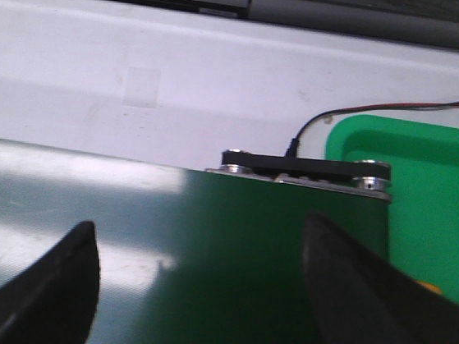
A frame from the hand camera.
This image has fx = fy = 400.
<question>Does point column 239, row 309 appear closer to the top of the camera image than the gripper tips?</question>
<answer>No</answer>
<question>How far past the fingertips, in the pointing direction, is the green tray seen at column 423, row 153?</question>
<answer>22.5 cm</answer>
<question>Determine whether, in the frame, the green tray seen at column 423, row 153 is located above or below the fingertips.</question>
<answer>Above</answer>
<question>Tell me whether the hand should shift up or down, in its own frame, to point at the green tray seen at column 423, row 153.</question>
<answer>Down</answer>
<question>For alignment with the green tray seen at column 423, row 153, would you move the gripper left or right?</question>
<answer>Right</answer>
